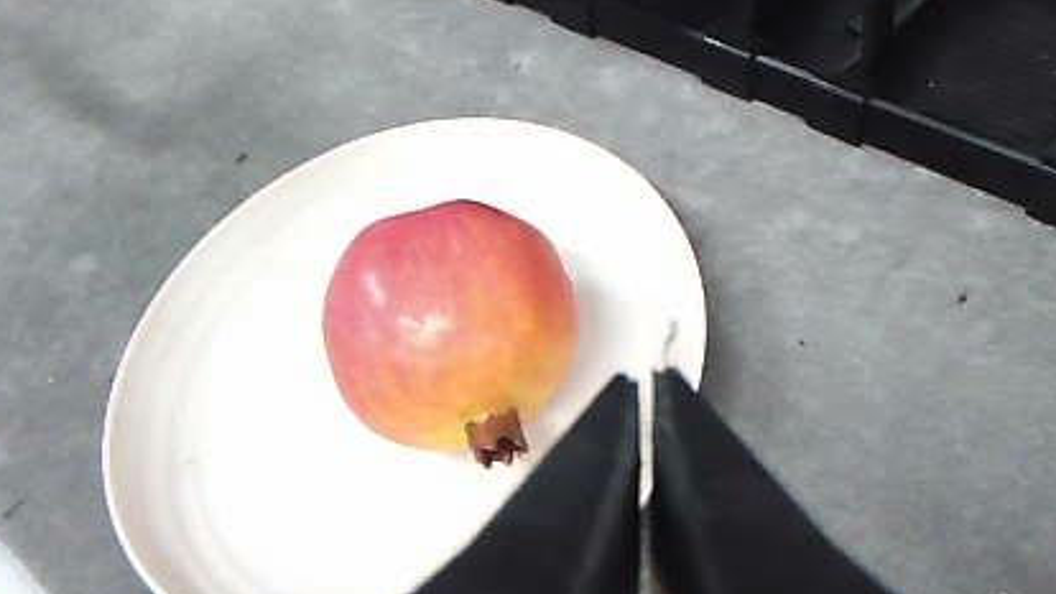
**Let me know whether the pomegranate exceeds 7 inches in width.**
Nope.

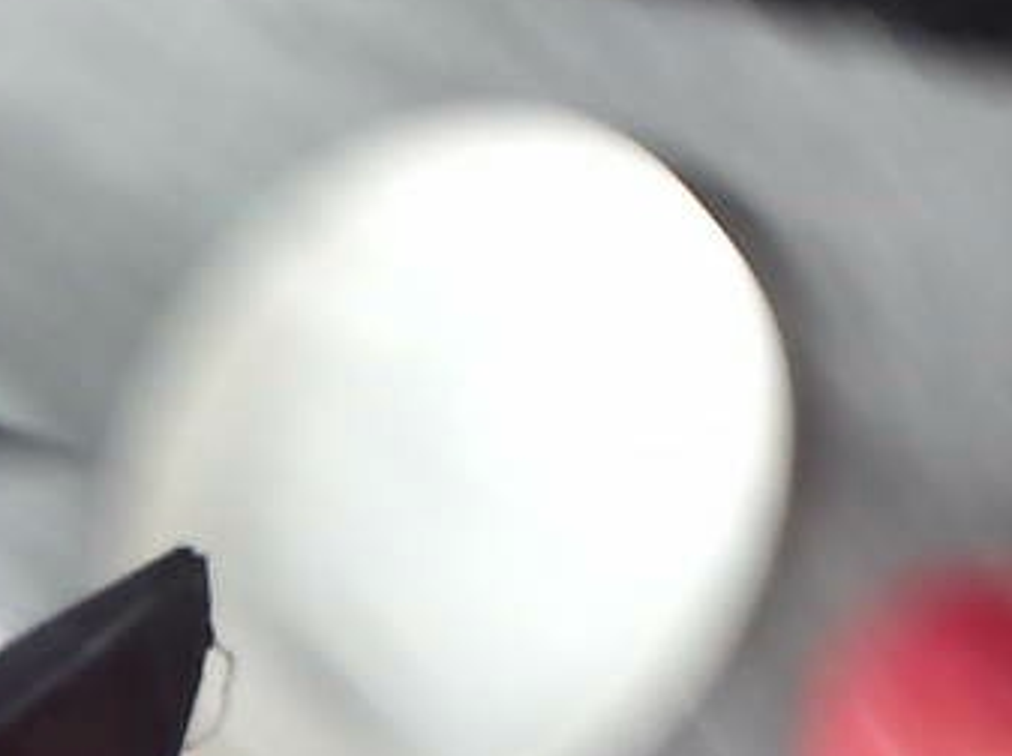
**Let me know whether the white plate at (463, 415) exceeds 4 inches in width.**
Yep.

